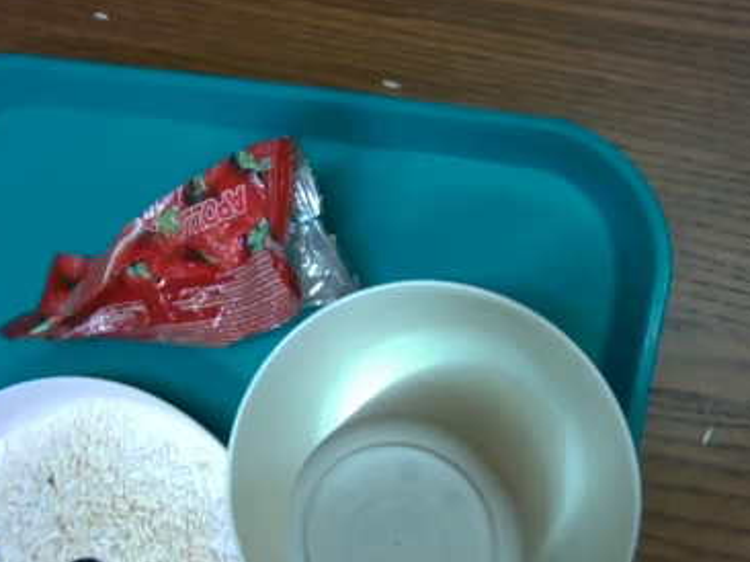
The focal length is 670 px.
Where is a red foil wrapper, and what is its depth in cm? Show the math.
Pixel: (199, 273)
Edges: (139, 216), (200, 343)
Size in pixels = sqrt((200 - 139)^2 + (343 - 216)^2) = 141 px
True size ≈ 4.8 cm
Distance from the camera = focal length * true size / size in pixels = 670 * 4.8 / 141 = 22.8 cm
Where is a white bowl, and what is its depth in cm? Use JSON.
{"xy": [431, 353], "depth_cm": 18.7}
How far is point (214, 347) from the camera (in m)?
0.251
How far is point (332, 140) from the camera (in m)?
0.241
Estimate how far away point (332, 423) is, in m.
0.193
